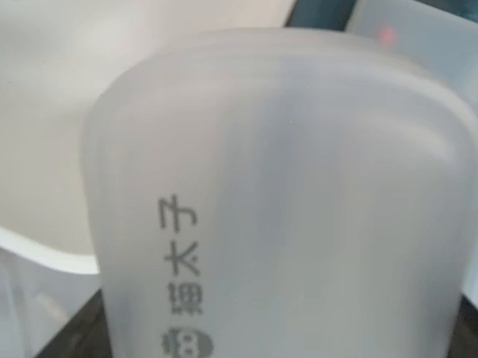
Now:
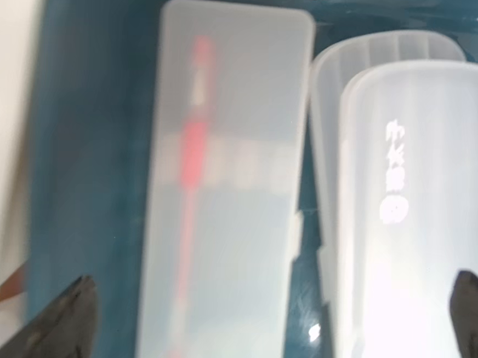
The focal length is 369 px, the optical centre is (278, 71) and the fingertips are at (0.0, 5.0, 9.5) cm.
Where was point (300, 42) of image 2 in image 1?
out of view
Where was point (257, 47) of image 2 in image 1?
[439, 49]
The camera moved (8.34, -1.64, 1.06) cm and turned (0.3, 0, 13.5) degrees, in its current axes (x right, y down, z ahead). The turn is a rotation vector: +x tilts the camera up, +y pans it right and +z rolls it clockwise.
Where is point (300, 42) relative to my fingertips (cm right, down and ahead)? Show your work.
In image 1: out of view, so can't triangulate
Depth ≈ 17.0 cm
Right of the camera = (x − centre x) × depth / focal length = (300 − 278) × 17.0 / 369 = 1.0 cm
Down from the camera = (y − centre y) × depth / focal length = (42 − 71) × 17.0 / 369 = -1.3 cm
Offset = (right, down, depth) − fingertips = (1.0, -1.3, 17.0) − (0.0, 5.0, 9.5) = (1.0, -6.3, 7.5) cm
Would the fingertips close on that exact spot? no
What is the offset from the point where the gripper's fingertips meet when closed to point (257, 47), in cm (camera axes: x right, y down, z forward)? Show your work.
In image 1: (439, 49)
Lens distortion: small
Without the rotation = (439, 49) rotated by (-0.3, 0, -13.5) degrees = (430, 14)
Disparity in x = 430 − 257 = 173 px
Pixels from centre = 430 − 278 = 152 px
Depth = (focal length × move right − pixels from centre × move ahead) / disparity = (369 × 8.34 − 152 × 1.06) / 173 = (3077.46 − 161.12) / 173 = 2916.34 / 173 = 16.9 cm
Right of the camera = (x − centre x) × depth / focal length = (257 − 278) × 16.9 / 369 = -1.0 cm
Down from the camera = (y − centre y) × depth / focal length = (47 − 71) × 16.9 / 369 = -1.1 cm
Offset = (right, down, depth) − fingertips = (-1.0, -1.1, 16.9) − (0.0, 5.0, 9.5) = (-1.0, -6.1, 7.4) cm
Would the fingertips close on that exact spot? no
